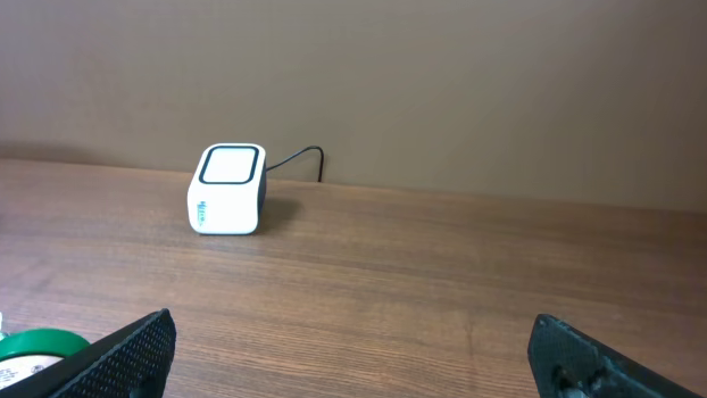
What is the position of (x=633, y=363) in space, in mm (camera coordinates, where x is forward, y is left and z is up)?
(68, -52, -30)

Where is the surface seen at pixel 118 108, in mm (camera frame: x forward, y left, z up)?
(644, 415, 160)

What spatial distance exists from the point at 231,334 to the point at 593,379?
0.319 m

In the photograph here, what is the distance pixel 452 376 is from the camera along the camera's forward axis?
301mm

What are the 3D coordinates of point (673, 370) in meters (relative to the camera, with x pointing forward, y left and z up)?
(0.316, -0.274, -0.147)

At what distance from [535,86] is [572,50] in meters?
0.063

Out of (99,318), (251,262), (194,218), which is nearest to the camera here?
(99,318)

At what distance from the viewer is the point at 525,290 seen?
403mm

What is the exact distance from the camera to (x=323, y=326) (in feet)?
1.136

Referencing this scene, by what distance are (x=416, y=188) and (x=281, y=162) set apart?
23.9 cm

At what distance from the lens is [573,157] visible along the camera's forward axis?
0.573 metres

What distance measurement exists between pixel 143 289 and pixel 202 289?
0.062 meters

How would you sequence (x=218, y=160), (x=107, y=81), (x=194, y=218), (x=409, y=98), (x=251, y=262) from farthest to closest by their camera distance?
(x=107, y=81), (x=409, y=98), (x=218, y=160), (x=194, y=218), (x=251, y=262)

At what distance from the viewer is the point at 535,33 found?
1.652 ft

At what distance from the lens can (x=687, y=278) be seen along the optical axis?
1.424 ft

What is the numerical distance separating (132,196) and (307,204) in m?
0.281

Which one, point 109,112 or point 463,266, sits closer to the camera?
point 463,266

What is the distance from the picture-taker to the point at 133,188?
0.607 m

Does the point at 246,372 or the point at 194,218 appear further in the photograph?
the point at 194,218

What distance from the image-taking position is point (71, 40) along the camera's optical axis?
0.599 metres

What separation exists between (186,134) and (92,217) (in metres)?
0.205

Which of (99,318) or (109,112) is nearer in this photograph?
(99,318)

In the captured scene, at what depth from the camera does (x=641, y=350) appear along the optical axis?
33.3cm
